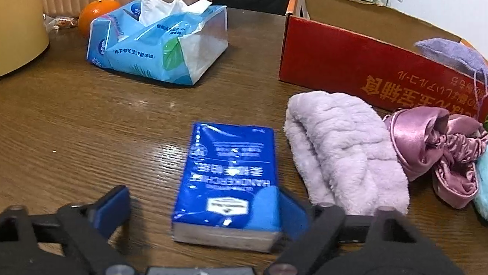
The real-world width of the blue tissue packet at (227, 199) is close to 5 cm.
Going straight from the blue tissue packet at (227, 199) to the cardboard box at (341, 43) covers 18 cm.
Seen from the camera, the blue tissue packet at (227, 199) lies at a depth of 13 cm.
